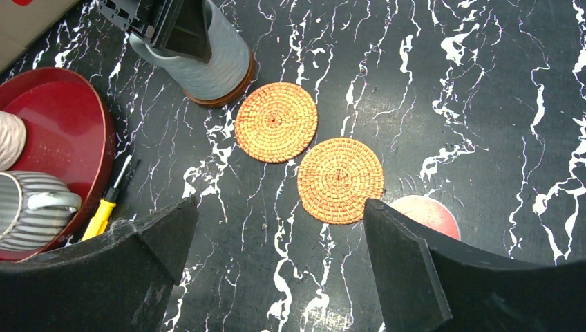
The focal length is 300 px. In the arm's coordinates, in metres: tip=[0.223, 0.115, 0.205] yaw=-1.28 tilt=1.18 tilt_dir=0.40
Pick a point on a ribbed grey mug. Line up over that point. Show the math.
Ribbed grey mug: at (39, 203)
Where the gripper would land: (330, 233)
Gap right in the image: about -0.323 m
Gap up in the image: about 0.037 m
Image right, in the arm's axes = (cos(yaw), sin(yaw)) = (cos(-1.28), sin(-1.28)) = (0.287, -0.958)
Image up, in the arm's axes = (-sin(yaw), cos(yaw)) = (0.958, 0.287)
Move = gap right * image right + gap up * image up = -0.323 * (0.287, -0.958) + 0.037 * (0.958, 0.287) = (-0.057, 0.320) m
Target = tip + move = (0.223, 0.115) + (-0.057, 0.320) = (0.166, 0.435) m
Distance to move = sqrt((-0.057)^2 + 0.320^2) = 0.325 m
Lined up before moving (within 0.02 m)? 0.325 >= 0.02, so no
